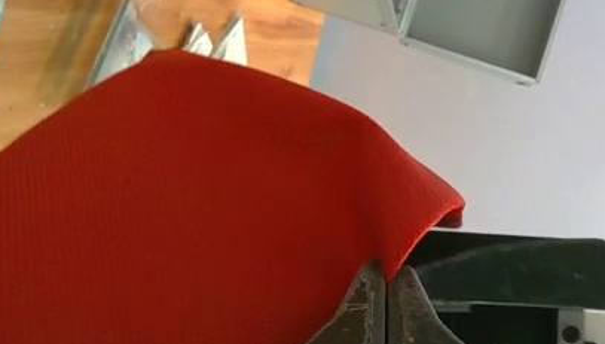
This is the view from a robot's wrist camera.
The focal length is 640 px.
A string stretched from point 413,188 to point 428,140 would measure 71.9 centimetres.
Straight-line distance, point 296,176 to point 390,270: 4.5 centimetres.
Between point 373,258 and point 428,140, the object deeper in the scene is point 428,140.
